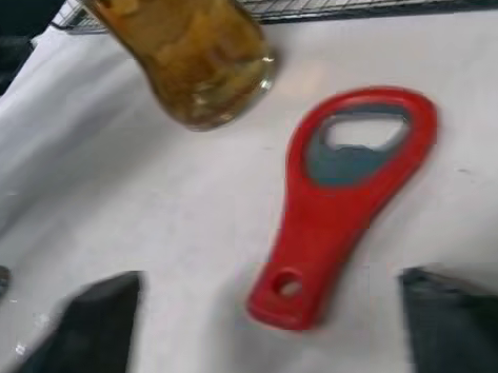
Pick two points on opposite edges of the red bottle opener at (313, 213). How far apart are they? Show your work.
Real size ≈ 8.5 cm
Edge pixels: (249, 310), (397, 89)
Apparent size = √((397 − 249)² + (310 − 89)²) = 266 px
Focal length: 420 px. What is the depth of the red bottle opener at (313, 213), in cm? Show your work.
Depth = focal length × real size / apparent size = 420 × 8.5 / 266 = 13.4 cm
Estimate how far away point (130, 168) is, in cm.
20.5
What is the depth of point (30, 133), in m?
0.307
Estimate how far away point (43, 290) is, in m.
0.193
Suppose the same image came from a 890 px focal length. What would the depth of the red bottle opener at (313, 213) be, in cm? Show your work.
Depth = focal length × real size / apparent size = 890 × 8.5 / 266 = 28.4 cm
